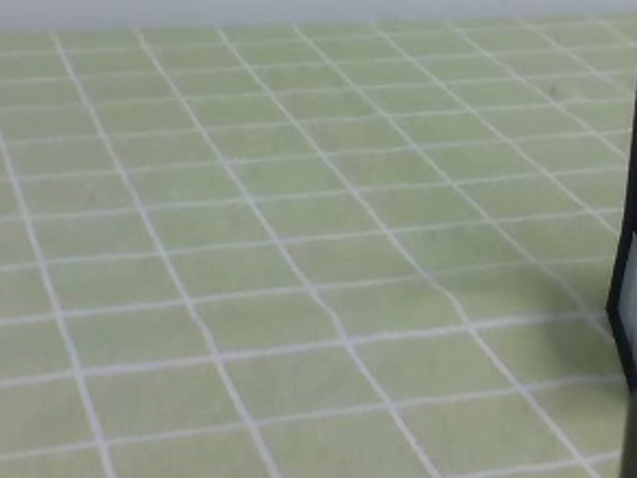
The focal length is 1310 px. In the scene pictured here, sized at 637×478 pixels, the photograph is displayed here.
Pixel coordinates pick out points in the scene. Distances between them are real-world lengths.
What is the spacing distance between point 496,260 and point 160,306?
0.470 feet

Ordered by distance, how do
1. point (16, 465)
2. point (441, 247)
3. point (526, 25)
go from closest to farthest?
point (16, 465) → point (441, 247) → point (526, 25)

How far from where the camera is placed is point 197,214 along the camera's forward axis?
0.56 metres

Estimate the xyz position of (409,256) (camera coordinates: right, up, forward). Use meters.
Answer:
(0.037, -0.007, 0.540)

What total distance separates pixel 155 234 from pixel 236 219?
38mm

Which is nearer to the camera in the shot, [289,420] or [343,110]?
[289,420]

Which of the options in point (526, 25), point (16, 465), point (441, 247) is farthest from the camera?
point (526, 25)

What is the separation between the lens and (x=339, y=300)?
0.50m

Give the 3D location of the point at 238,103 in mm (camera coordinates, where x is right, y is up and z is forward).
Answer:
(-41, 70, 679)

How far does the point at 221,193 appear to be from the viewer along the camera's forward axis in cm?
57.8

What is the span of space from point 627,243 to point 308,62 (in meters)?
0.31

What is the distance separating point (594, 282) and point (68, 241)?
0.21m

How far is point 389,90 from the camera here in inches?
28.37

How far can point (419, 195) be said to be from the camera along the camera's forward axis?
1.959ft

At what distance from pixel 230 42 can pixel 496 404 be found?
381mm

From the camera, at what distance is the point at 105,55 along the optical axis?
728 mm

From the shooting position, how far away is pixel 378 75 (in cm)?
74.1

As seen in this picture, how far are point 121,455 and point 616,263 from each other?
201 mm

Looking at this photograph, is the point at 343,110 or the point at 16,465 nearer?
the point at 16,465

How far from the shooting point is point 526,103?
0.72 meters

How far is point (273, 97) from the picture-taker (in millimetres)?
694

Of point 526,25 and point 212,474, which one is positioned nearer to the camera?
point 212,474

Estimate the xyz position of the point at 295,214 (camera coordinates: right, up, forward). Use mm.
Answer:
(-10, 10, 566)
